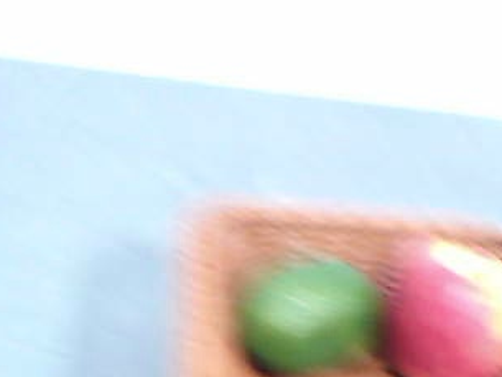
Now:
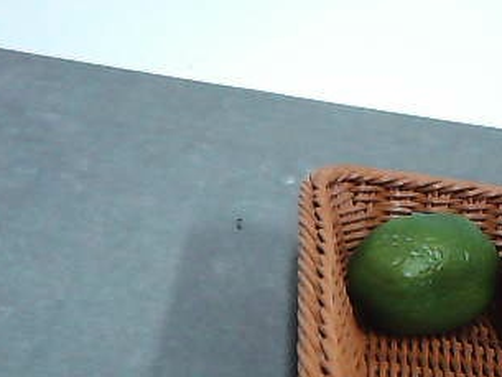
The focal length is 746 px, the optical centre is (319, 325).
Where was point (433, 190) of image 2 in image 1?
[320, 226]
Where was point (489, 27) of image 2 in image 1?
[394, 8]
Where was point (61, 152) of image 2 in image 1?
out of view
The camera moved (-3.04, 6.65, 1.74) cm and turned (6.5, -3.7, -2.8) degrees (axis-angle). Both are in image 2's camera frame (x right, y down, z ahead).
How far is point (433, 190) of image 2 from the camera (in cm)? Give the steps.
In image 1: (320, 226)
Lens distortion: small
Without the rotation = (320, 226) rotated by (-6.5, 3.7, 2.8) degrees = (371, 312)
Parallax in y = 312 - 190 = 122 px
Pixels from centre = 312 - 325 = -13 px
Depth = (focal length * move down - pixels from centre * move ahead) / parallax = (746 * 6.65 - (-13) * 1.74) / 122 = (4960.9 - (-22.62)) / 122 = 4983.52 / 122 = 40.8 cm
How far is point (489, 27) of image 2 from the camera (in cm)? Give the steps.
In image 1: (394, 8)
Lens distortion: small
Without the rotation = (394, 8) rotated by (-6.5, 3.7, 2.8) degrees = (452, 106)
Parallax in y = 106 - 27 = 79 px
Pixels from centre = 106 - 325 = -219 px
Depth = (focal length * move down - pixels from centre * move ahead) / parallax = (746 * 6.65 - (-219) * 1.74) / 79 = (4960.9 - (-381.06)) / 79 = 5341.96 / 79 = 67.6 cm
